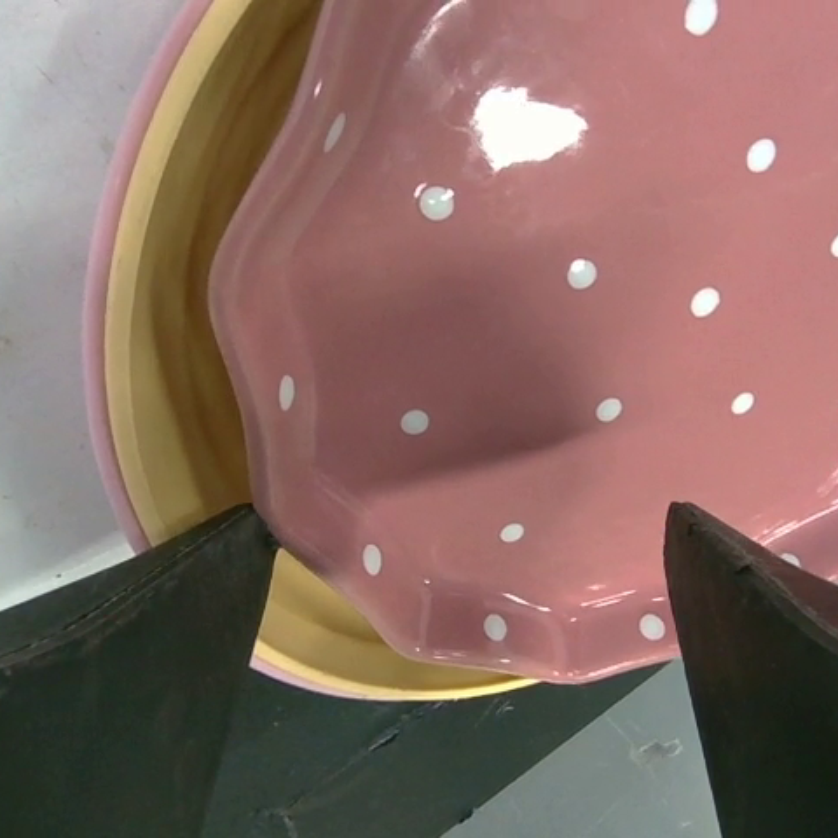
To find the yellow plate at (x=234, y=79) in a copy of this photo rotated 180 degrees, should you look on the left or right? right
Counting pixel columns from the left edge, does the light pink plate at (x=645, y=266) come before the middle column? no
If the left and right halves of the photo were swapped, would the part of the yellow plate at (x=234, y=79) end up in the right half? yes
